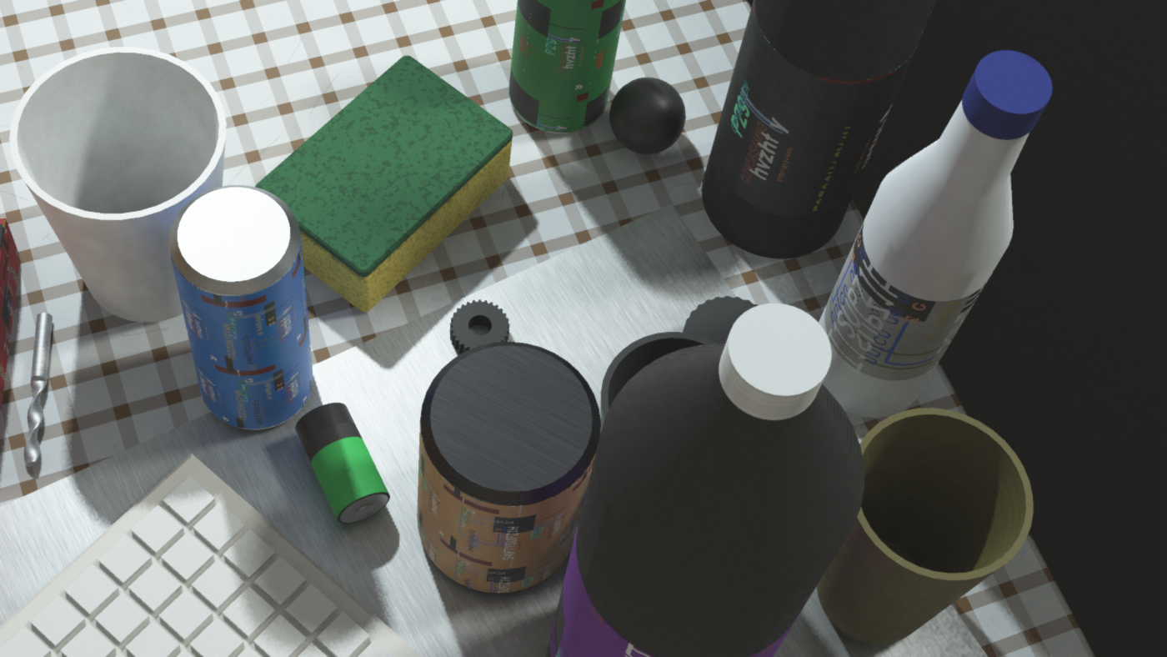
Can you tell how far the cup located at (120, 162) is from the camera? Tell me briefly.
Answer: 31.9 in or so.
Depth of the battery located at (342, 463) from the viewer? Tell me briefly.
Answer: I'd say 30.1 in.
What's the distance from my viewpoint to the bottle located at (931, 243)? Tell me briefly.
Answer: Depth: 27.7 in.
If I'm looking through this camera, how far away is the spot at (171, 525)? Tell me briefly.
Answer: The camera is 29.6 in from the spot at (171, 525).
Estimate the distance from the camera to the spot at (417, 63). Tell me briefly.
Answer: Its depth is about 33.8 in.
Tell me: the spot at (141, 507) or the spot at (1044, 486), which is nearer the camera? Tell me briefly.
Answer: Going with the spot at (141, 507).
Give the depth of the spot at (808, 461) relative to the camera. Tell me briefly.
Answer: Looks like 20.2 in.
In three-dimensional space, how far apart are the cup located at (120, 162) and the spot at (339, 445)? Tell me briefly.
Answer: That's roughly 7.0 in.
